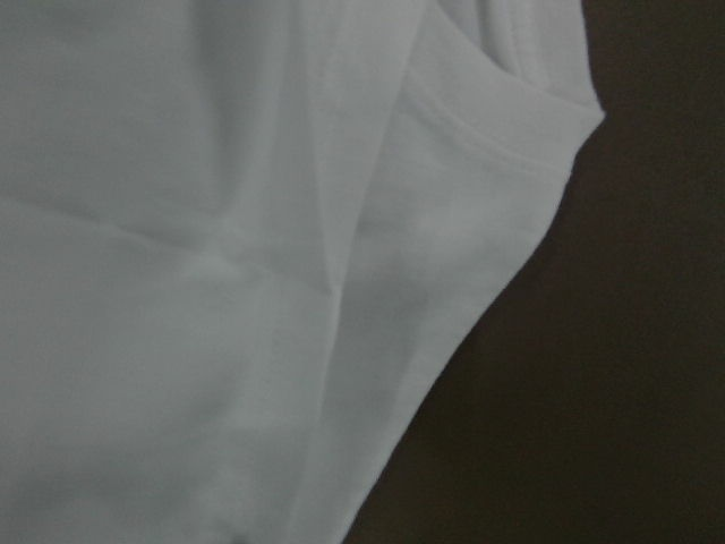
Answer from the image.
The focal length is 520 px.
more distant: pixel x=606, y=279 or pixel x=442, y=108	pixel x=606, y=279
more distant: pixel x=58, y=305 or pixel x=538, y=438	pixel x=538, y=438
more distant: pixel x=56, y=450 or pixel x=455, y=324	pixel x=455, y=324
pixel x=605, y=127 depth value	7 inches
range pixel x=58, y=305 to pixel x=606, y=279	7 inches
